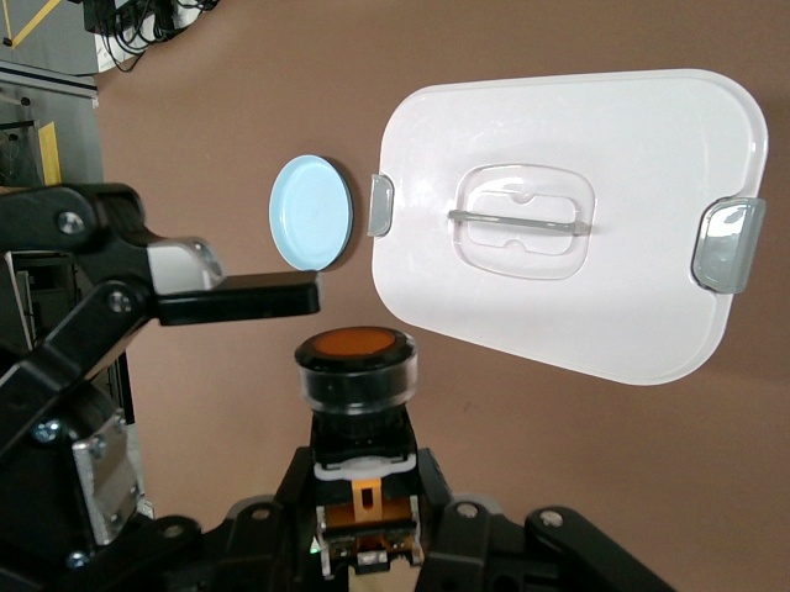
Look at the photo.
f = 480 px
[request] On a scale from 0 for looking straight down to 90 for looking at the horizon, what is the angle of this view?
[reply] Roughly 38°.
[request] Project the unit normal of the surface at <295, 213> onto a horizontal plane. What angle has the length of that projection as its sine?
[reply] Roughly 1°.
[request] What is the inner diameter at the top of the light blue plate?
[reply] Roughly 16 centimetres.
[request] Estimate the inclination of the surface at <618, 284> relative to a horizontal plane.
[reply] Roughly 1°.
